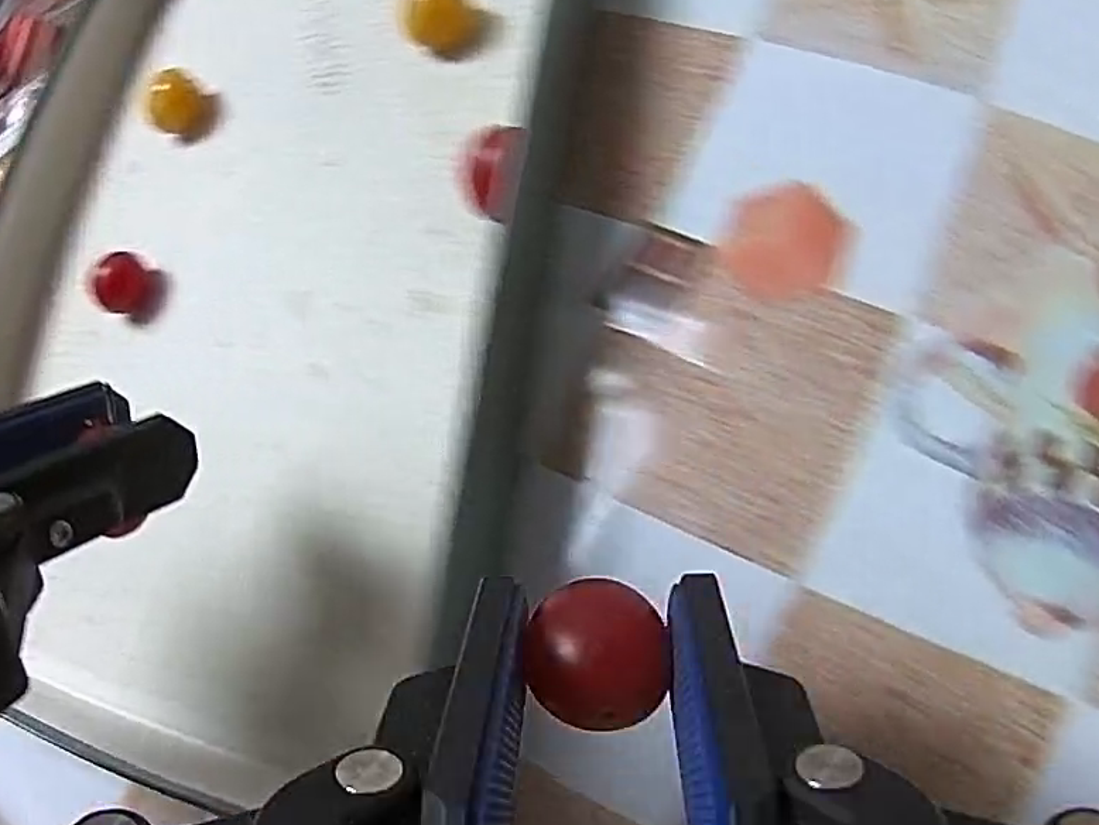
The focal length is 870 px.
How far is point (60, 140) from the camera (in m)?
0.276
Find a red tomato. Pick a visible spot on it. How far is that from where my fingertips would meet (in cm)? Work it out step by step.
Where the fingertips would meet: at (599, 625), depth ≈ 12.9 cm
Red tomato: at (593, 656), depth ≈ 10.6 cm
Forward = object depth - fingertip depth = 10.6 - 12.9 = -2.3 cm
Right of the fingertips ≈ -0.1 cm
Down from the fingertips ≈ -0.2 cm
Distance = sqrt(forward^2 + right^2 + down^2) = sqrt((-2.3)^2 + (-0.1)^2 + (-0.2)^2) = 2.3 cm
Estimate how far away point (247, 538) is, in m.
0.213
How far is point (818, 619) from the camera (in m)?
0.172
